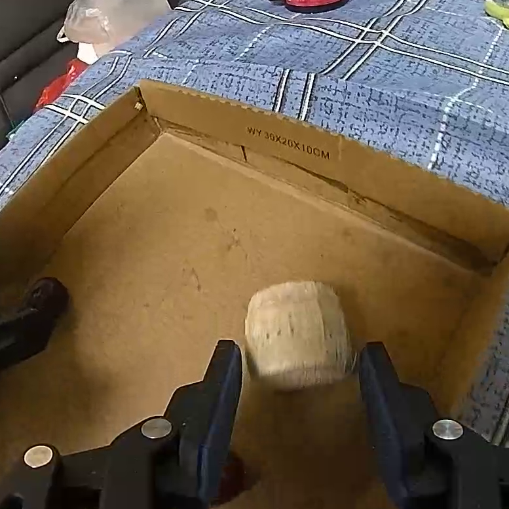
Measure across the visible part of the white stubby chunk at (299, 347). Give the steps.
Actual span ≈ 3.4 cm
Edges: (286, 282), (308, 387)
Span in pixels = √((308 - 286)² + (387 - 282)²) = 107 px
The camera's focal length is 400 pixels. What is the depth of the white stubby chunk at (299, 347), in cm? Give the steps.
Depth = focal length · actual span / span in pixels = 400 · 3.4 / 107 = 12.7 cm
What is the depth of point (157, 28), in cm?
29.6
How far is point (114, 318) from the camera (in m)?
0.162
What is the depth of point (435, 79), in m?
0.221
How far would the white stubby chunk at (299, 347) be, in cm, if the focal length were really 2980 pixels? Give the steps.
Depth = focal length · actual span / span in pixels = 2980 · 3.4 / 107 = 94.7 cm
